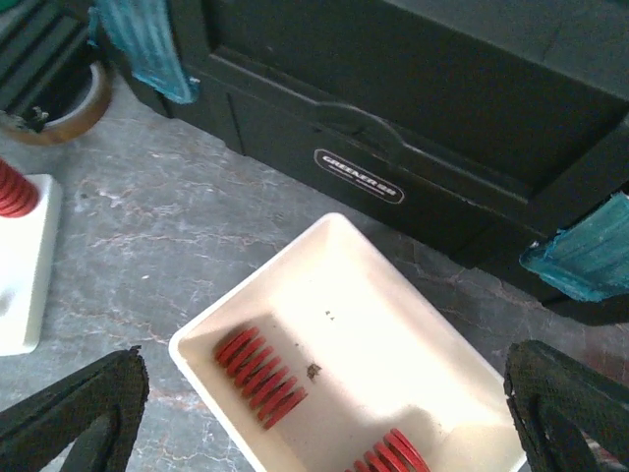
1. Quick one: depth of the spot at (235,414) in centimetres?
It's 18.0 cm away.
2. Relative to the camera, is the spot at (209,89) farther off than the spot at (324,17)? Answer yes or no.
yes
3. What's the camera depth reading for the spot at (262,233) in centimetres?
Estimated at 27.3 cm.
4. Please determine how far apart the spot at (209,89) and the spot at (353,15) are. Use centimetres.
Around 11.3 cm, point to point.
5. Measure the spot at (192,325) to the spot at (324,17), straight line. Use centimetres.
Straight line: 14.3 cm.
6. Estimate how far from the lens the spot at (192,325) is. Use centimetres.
It's roughly 17.7 cm from the lens.
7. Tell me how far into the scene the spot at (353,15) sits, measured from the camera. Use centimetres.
It's roughly 13.8 cm from the lens.
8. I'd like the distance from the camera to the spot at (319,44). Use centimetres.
Maybe 15.7 cm.
